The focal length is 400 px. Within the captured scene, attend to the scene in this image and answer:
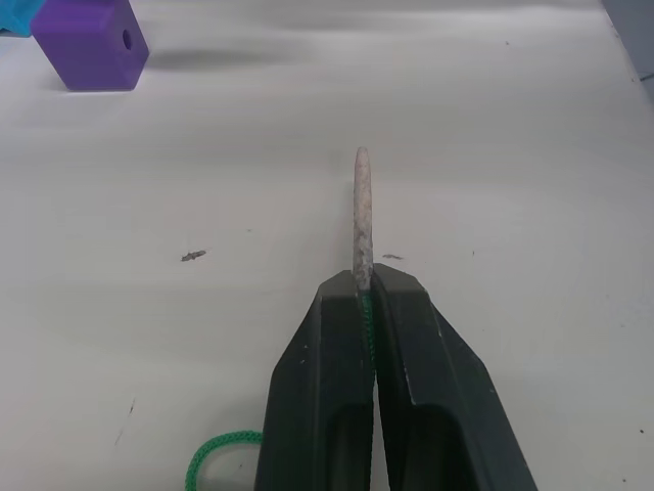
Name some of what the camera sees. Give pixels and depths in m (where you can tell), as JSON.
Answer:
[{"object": "lace", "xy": [361, 211]}, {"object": "purple block", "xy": [91, 46], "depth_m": 0.158}]

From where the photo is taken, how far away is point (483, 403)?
6.0 centimetres

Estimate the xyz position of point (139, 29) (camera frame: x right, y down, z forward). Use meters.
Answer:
(-0.084, -0.097, 0.179)

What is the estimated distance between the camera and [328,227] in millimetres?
124

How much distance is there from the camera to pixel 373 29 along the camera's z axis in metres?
0.185

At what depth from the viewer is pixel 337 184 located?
0.133m

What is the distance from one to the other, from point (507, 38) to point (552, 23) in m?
0.027

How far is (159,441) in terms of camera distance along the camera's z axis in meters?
0.094

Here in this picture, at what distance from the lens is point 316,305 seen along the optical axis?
0.249 ft

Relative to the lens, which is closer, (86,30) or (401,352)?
(401,352)

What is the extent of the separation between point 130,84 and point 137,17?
0.197 feet

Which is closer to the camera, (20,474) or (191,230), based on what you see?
(20,474)

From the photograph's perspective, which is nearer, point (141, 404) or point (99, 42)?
point (141, 404)

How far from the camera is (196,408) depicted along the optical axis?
9.7cm

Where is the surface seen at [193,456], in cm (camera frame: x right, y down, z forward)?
(-3.1, 4.9, 9.2)

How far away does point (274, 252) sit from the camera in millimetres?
121

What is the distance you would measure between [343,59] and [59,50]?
0.115m

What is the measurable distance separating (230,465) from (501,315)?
7.7 centimetres
